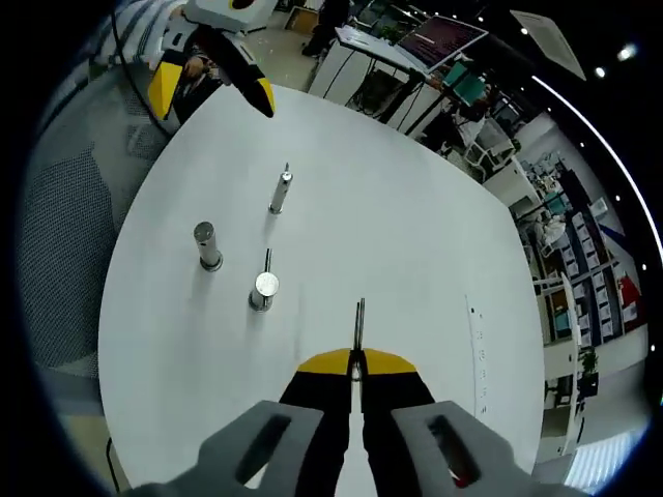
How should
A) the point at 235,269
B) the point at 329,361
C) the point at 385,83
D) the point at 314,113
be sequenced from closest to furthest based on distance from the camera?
the point at 329,361 < the point at 235,269 < the point at 314,113 < the point at 385,83

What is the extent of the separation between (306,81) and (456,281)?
2.67 meters

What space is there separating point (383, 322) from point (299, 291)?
11.7cm

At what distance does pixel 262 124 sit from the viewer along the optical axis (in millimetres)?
318

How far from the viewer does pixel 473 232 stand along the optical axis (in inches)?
19.59

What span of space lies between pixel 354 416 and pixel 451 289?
10.77 inches

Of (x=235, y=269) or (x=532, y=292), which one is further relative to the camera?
(x=532, y=292)

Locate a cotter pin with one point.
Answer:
(357, 323)

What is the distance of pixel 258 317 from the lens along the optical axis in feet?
0.69

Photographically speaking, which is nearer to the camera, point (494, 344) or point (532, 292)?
point (494, 344)

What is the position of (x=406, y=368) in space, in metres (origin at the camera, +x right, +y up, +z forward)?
(0.027, -0.052, 0.087)

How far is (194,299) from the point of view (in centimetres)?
18.3

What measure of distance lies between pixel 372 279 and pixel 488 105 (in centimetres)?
213.1

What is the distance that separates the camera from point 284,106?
36.4 centimetres

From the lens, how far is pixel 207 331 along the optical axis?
0.582 ft

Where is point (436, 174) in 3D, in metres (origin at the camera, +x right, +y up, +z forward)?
(0.241, 0.210, 0.520)

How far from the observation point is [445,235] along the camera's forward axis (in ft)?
1.39

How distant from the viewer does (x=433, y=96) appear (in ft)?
4.67
